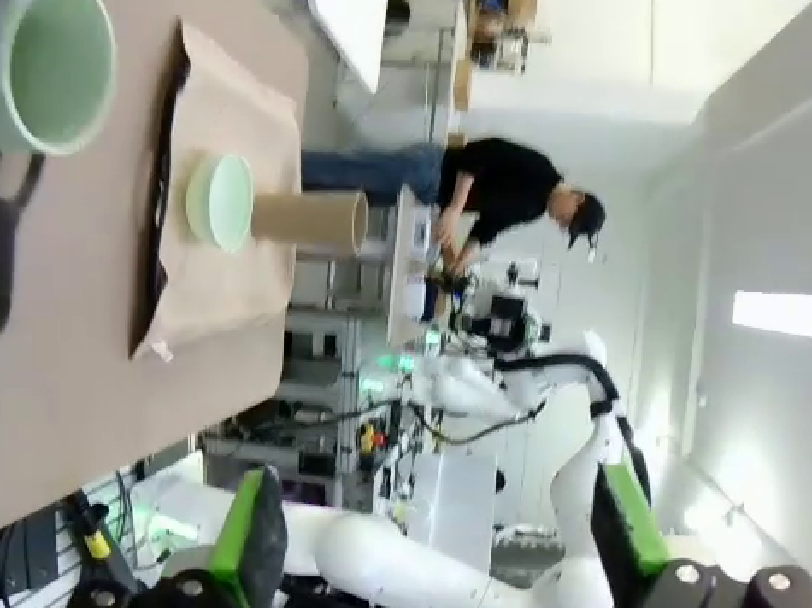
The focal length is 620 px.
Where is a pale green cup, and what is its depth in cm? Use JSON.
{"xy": [36, 58], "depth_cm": 25.5}
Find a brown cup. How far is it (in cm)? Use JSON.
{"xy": [311, 217], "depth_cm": 82.6}
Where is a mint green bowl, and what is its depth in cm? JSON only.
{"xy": [217, 202], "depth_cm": 63.6}
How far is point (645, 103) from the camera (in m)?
4.066
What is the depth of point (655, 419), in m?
4.266
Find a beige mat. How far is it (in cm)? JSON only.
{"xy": [209, 291], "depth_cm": 71.5}
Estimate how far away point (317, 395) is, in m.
2.328
